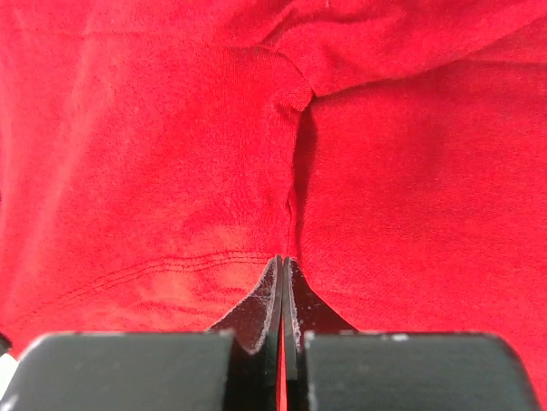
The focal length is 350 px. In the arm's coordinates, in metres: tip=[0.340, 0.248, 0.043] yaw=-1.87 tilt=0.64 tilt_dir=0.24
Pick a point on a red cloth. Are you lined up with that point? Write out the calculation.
Red cloth: pixel (157, 176)
Going straight down, the gripper lands at: (302, 245)
Offset right in the image ≈ -0.080 m
Offset up in the image ≈ 0.030 m
Image right, in the arm's axes = (cos(yaw), sin(yaw)) = (cos(-1.87), sin(-1.87)) = (-0.295, -0.956)
Image up, in the arm's axes = (-sin(yaw), cos(yaw)) = (0.956, -0.295)
Move = offset right × image right + offset up × image up = -0.080 × (-0.295, -0.956) + 0.030 × (0.956, -0.295) = (0.052, 0.068) m
Goal = tip + move = (0.340, 0.248) + (0.052, 0.068) = (0.392, 0.316) m
Length of the move = √(0.052² + 0.068²) = 0.086 m
Lined up (within 0.02 m)? 0.086 ≥ 0.02, so no
